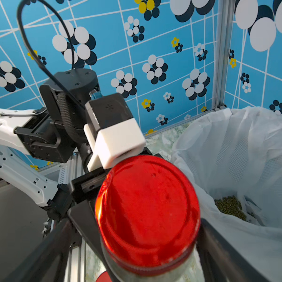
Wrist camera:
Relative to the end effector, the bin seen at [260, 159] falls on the right.
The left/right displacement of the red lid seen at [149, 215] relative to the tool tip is 1.0 centimetres to the right.
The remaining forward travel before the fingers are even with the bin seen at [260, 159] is 23.0 centimetres.
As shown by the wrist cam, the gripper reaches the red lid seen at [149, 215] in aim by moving up.
